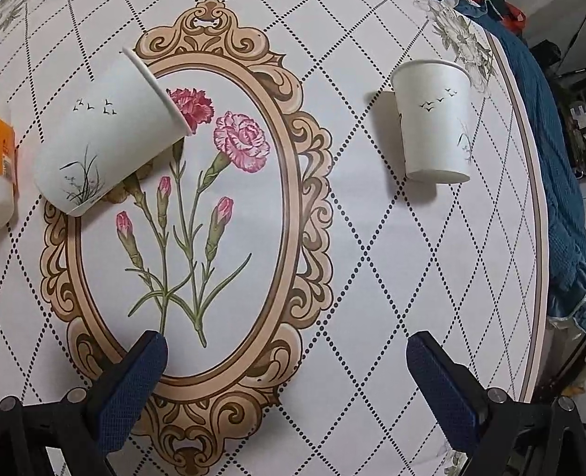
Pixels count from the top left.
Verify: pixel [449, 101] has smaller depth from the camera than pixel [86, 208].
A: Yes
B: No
B
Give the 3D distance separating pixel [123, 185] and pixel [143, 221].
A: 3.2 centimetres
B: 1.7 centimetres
A
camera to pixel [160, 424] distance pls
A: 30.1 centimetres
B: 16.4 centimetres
B
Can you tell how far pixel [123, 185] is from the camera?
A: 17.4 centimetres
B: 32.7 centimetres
A
